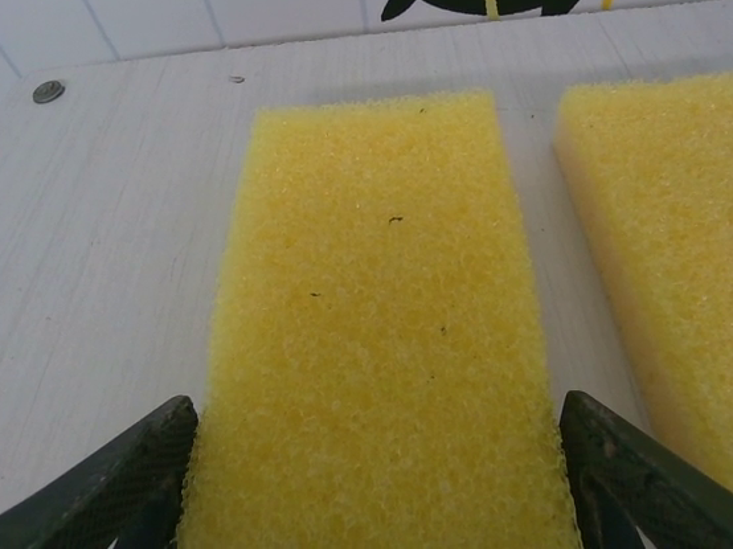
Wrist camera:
Input: Where along the depth axis is the yellow sponge at (379,416), counting from the camera?
Output: about 8.8 cm
